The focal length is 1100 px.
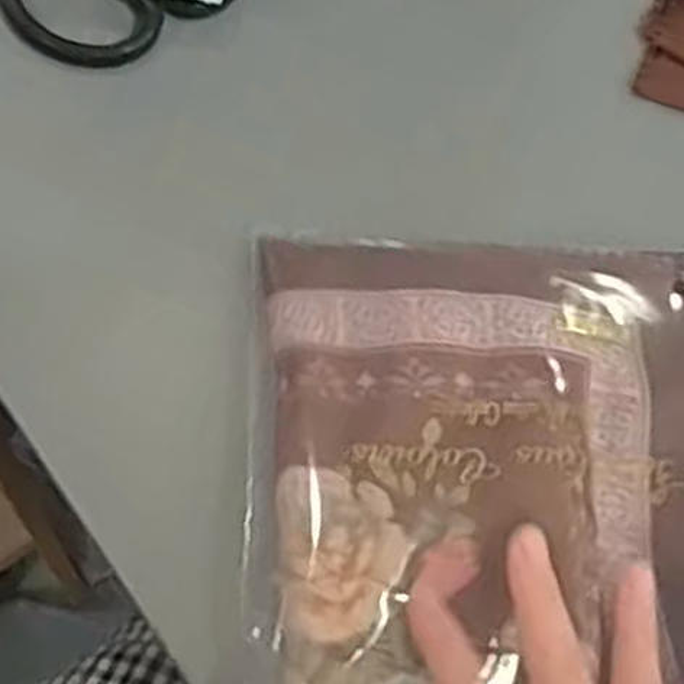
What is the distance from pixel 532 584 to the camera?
1.261 feet

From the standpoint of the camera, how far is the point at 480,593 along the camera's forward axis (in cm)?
39.8

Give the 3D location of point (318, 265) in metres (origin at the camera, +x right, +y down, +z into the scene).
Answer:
(-0.010, -0.031, 0.445)

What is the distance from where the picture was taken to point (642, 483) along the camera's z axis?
16.74 inches

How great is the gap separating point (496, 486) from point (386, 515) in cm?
4.0

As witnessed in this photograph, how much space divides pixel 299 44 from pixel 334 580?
24.4 cm

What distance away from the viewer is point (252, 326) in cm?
43.6

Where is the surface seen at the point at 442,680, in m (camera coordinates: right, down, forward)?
(0.033, 0.113, 0.384)

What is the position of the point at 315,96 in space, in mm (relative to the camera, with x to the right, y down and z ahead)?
(-12, -111, 494)

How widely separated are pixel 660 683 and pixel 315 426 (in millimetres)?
143

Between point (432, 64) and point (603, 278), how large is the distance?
5.18 inches

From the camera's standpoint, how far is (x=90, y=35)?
492mm

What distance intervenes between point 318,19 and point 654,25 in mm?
154

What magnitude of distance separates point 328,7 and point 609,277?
0.18 metres

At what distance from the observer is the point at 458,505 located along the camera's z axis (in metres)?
0.40

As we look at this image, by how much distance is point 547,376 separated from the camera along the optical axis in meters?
0.43

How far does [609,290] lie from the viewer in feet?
1.47

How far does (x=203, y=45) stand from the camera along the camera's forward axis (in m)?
0.49
